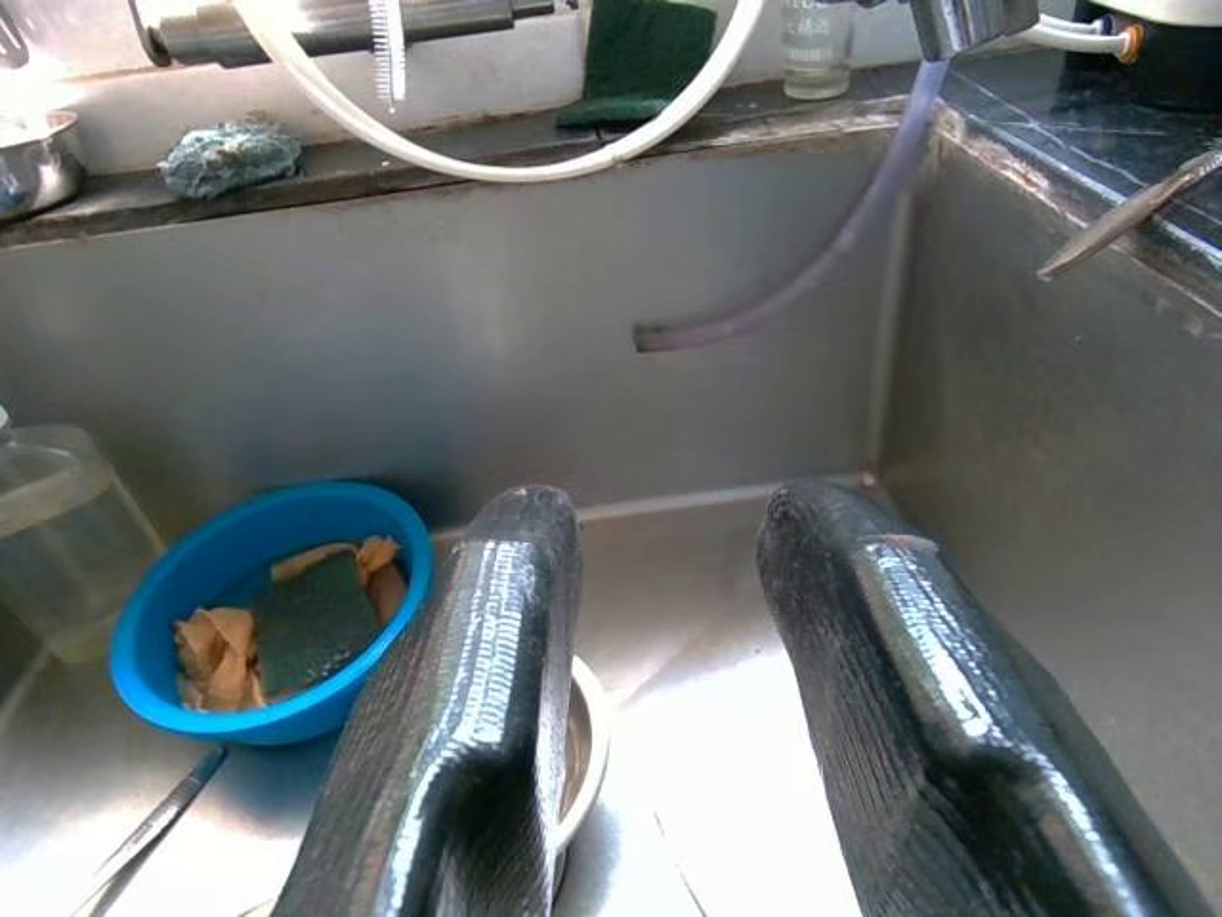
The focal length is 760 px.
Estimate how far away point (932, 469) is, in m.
0.387
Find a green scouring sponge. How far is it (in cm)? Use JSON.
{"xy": [316, 619], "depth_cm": 40.4}
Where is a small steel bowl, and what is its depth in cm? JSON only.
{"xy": [41, 161], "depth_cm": 34.5}
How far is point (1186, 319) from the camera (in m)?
0.204
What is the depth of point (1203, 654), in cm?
21.6
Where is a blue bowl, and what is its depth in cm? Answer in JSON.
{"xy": [218, 564], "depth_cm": 42.8}
